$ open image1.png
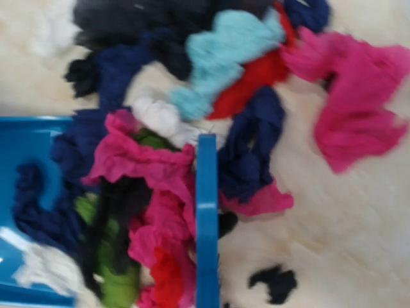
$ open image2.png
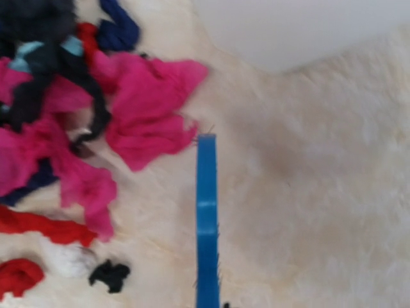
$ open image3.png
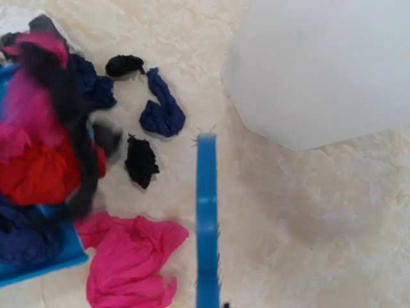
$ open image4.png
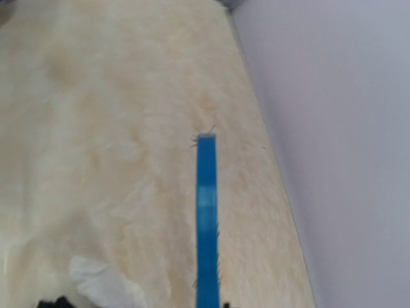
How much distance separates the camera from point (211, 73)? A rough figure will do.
Its depth is about 492 millimeters.
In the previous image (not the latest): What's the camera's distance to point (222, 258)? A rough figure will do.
I'd estimate 293 millimeters.
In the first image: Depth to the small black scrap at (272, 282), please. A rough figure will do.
I'd say 201 millimeters.
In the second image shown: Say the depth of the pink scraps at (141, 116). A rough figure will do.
Around 242 millimeters.
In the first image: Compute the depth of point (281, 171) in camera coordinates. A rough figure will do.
Close to 214 millimeters.
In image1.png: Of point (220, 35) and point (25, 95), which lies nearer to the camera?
Point (220, 35) is closer.
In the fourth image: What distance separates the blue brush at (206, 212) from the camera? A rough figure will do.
It's about 117 millimeters away.
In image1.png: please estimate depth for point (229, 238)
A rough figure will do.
209 millimeters.
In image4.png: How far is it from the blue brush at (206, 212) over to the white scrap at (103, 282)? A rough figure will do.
Approximately 153 millimeters.
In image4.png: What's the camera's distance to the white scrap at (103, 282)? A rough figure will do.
The camera is 227 millimeters from the white scrap at (103, 282).
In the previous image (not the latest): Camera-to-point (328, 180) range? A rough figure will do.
353 millimeters, roughly.
